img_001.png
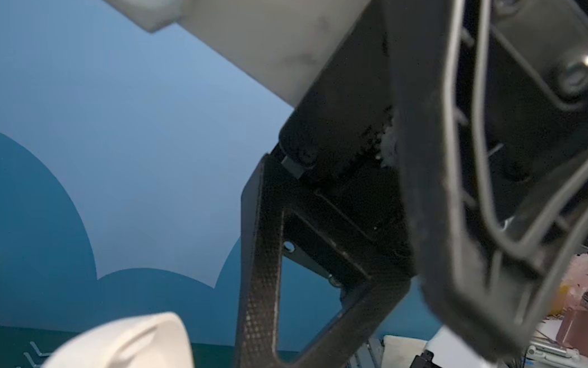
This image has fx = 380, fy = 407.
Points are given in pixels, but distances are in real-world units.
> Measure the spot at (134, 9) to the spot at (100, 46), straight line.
That's roughly 559 mm.
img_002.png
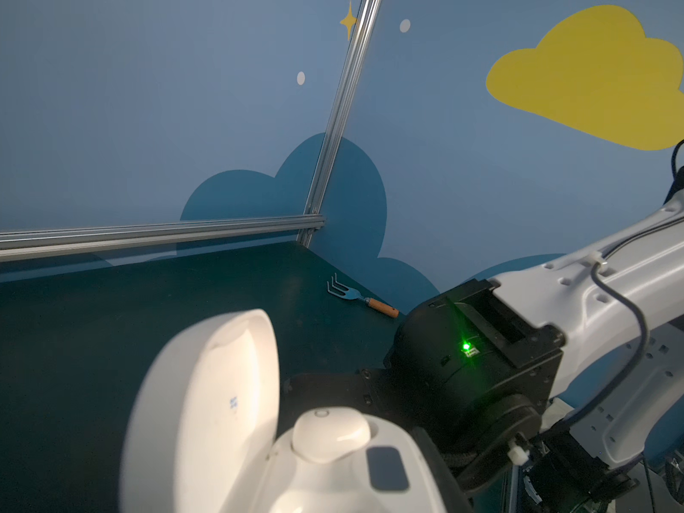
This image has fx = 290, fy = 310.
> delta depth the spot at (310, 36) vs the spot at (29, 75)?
By about 302 mm.
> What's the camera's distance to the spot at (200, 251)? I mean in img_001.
Roughly 645 mm from the viewpoint.
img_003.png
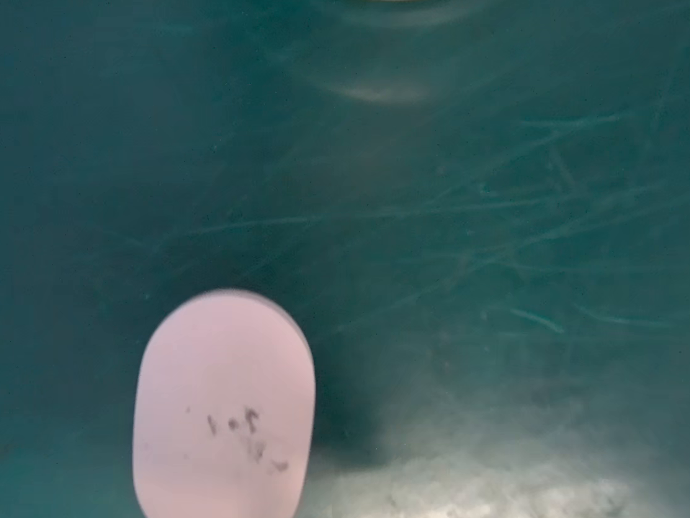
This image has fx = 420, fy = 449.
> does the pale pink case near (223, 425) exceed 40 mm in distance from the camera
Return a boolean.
true
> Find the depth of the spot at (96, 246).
That's 105 mm.
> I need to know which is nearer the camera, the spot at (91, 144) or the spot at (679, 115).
The spot at (91, 144) is closer.
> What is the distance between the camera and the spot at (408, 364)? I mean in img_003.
Roughly 118 mm.
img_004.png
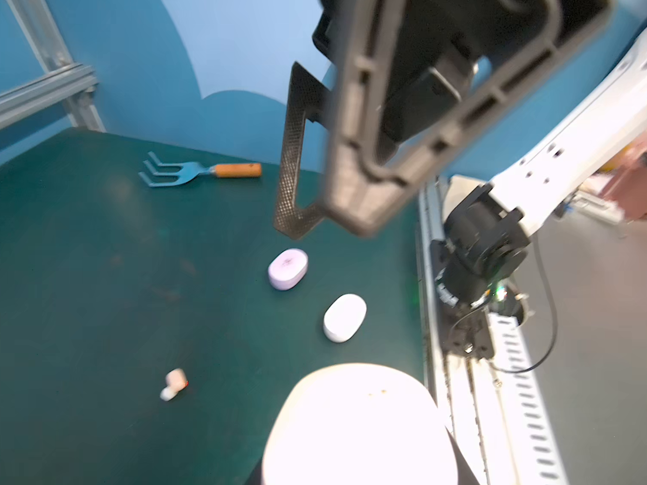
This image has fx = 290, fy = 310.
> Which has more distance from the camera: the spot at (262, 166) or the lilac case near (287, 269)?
The spot at (262, 166), I'd say.
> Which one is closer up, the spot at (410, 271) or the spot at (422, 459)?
The spot at (422, 459), by the look of it.
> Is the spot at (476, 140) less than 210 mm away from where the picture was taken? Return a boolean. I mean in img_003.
true
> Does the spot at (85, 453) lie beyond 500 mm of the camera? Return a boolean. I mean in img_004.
false
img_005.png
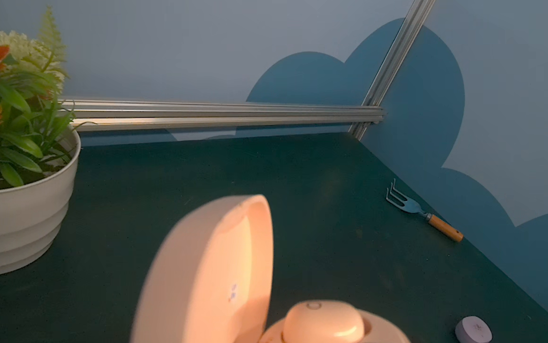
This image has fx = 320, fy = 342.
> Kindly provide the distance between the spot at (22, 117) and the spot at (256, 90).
Roughly 396 mm in a straight line.
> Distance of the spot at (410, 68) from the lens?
About 785 mm.
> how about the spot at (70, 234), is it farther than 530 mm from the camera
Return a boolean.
false
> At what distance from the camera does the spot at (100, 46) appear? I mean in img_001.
593 mm or so.
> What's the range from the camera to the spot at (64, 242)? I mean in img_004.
440 mm or so.
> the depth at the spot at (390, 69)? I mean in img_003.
The spot at (390, 69) sits about 116 mm away.
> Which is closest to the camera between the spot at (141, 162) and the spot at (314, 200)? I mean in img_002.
The nearer one is the spot at (141, 162).
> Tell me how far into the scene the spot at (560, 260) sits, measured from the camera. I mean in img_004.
Approximately 483 mm.
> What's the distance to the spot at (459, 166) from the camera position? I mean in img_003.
About 120 mm.
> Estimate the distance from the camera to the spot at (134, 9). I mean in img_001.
About 108 mm from the camera.
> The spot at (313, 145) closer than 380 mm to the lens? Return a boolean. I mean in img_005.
false
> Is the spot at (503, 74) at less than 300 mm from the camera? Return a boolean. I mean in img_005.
false
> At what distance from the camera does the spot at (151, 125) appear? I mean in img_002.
I'd say 498 mm.
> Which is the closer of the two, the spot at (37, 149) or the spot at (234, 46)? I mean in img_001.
The spot at (234, 46), I think.
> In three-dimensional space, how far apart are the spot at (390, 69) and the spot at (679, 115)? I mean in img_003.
Best guess: 68 mm.
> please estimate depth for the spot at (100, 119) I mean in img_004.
About 689 mm from the camera.
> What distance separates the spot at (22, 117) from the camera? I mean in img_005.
Roughly 283 mm.
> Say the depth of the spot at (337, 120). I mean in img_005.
Maybe 754 mm.
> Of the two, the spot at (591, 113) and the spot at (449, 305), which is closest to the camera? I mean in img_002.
The nearer one is the spot at (449, 305).
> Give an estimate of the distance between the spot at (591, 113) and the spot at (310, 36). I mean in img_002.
Somewhere around 583 mm.
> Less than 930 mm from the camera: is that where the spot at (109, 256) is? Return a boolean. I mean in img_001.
true
